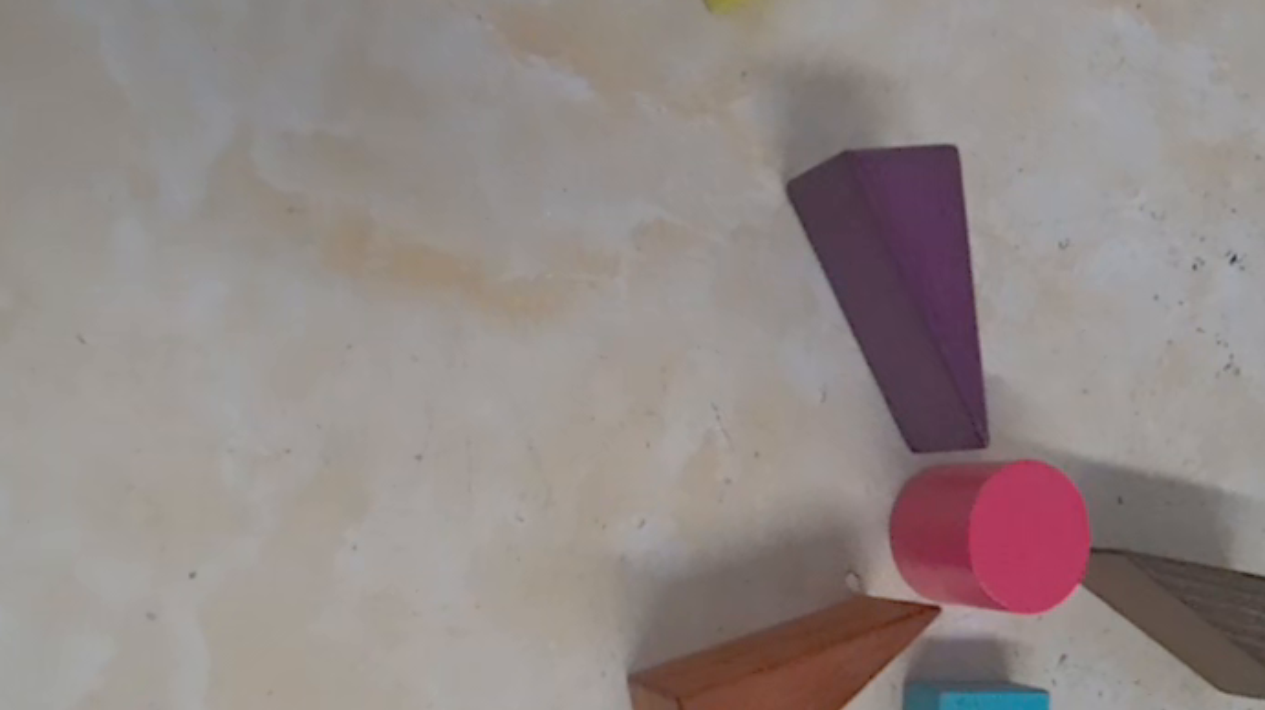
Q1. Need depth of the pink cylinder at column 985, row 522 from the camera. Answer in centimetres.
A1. Approximately 24.9 centimetres.

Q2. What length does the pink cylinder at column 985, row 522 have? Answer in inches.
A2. Approximately 1.6 inches.

